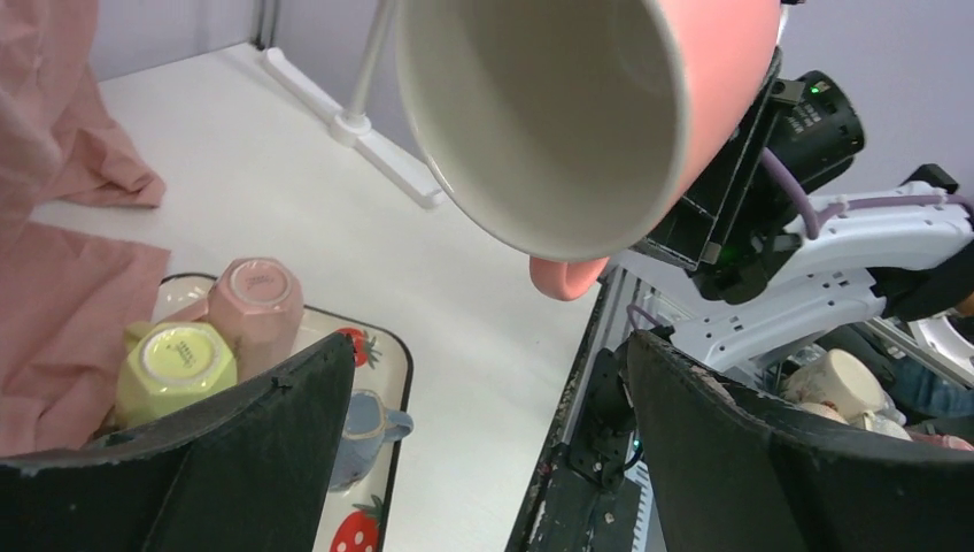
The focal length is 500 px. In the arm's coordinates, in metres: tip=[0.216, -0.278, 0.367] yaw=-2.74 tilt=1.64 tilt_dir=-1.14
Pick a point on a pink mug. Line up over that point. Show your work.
Pink mug: at (252, 305)
Spot straight below the gripper: (488, 339)
Error right in the image ≈ -0.102 m
Error up in the image ≈ 0.166 m
Image right, in the arm's axes = (cos(yaw), sin(yaw)) = (cos(-2.74), sin(-2.74)) = (-0.920, -0.391)
Image up, in the arm's axes = (-sin(yaw), cos(yaw)) = (0.391, -0.920)
Move = error right × image right + error up × image up = -0.102 × (-0.920, -0.391) + 0.166 × (0.391, -0.920) = (0.159, -0.113) m
Target = tip + move = (0.216, -0.278) + (0.159, -0.113) = (0.375, -0.391) m
Length of the move = √(0.159² + (-0.113)²) = 0.195 m
Lined up to begin with (within 0.02 m)? 0.195 ≥ 0.02, so no
